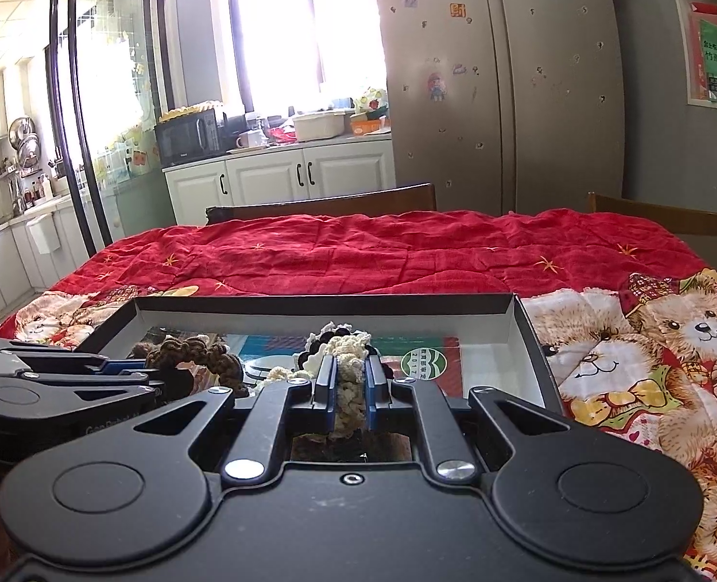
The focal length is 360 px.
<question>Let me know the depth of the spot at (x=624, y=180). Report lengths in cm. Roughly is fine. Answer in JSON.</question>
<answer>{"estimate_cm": 113}</answer>
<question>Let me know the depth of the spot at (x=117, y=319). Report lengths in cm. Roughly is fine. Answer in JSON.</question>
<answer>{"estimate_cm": 26}</answer>
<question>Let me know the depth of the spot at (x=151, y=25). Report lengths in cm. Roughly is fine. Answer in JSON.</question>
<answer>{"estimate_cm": 157}</answer>
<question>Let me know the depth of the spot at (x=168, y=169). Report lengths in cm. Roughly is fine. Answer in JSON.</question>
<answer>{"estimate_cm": 181}</answer>
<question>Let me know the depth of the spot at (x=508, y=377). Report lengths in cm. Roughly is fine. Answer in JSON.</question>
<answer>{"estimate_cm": 20}</answer>
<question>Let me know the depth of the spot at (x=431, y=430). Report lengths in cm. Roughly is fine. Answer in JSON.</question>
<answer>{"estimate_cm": 7}</answer>
